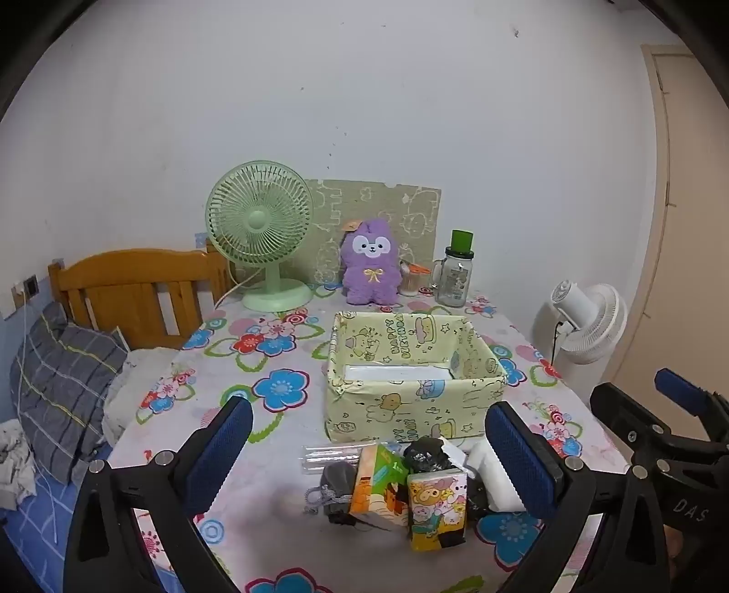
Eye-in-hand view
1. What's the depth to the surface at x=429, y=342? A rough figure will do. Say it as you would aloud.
Forty-one centimetres
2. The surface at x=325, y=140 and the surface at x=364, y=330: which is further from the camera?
The surface at x=325, y=140
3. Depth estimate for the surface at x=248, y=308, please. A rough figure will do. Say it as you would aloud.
Sixty-one centimetres
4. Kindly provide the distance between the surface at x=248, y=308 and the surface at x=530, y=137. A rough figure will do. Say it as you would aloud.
Ninety-three centimetres
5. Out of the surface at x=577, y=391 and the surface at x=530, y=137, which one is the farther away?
The surface at x=577, y=391
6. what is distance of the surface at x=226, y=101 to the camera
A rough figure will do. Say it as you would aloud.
Fifty-one centimetres
